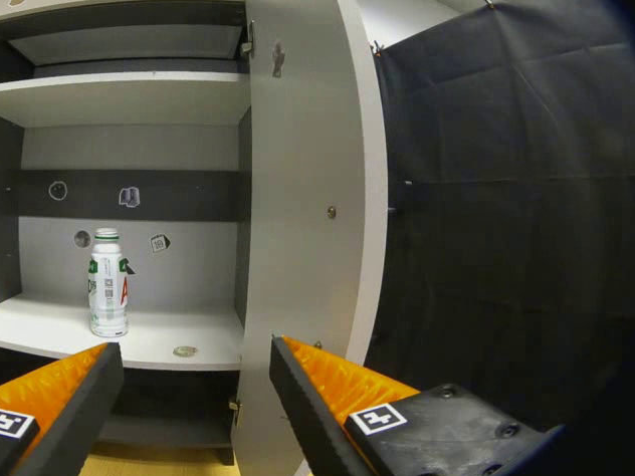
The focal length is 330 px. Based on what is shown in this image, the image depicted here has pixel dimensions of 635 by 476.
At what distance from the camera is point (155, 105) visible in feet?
1.462

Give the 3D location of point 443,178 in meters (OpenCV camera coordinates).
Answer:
(0.438, -0.200, 1.012)

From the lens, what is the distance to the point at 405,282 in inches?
44.93

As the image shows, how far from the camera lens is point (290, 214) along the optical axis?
0.266m

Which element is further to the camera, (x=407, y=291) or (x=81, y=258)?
(x=407, y=291)

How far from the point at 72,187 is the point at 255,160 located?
0.460 m

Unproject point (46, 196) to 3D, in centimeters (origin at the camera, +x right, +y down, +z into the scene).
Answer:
(-57.1, -9.1, 50.2)

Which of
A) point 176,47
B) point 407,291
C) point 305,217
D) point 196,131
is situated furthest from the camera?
point 407,291

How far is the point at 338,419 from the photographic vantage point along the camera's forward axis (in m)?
0.089

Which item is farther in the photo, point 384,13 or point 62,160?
point 384,13

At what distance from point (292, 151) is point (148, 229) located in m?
0.487

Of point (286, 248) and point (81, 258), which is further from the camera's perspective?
point (81, 258)

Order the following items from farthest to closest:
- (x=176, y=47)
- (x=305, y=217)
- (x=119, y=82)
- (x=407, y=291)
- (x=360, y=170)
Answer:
1. (x=407, y=291)
2. (x=176, y=47)
3. (x=119, y=82)
4. (x=305, y=217)
5. (x=360, y=170)

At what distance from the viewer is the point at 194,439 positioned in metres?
0.441

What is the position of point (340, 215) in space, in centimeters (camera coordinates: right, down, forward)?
(1.3, -1.4, 18.6)

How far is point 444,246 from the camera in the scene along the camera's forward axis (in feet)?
3.340

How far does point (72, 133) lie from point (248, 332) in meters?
0.592

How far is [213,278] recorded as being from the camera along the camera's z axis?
2.209 ft

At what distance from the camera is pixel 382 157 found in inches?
6.44

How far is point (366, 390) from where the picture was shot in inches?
4.22

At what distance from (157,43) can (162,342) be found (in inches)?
24.59

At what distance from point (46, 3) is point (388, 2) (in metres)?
1.680

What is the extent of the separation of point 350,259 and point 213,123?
21.78 inches
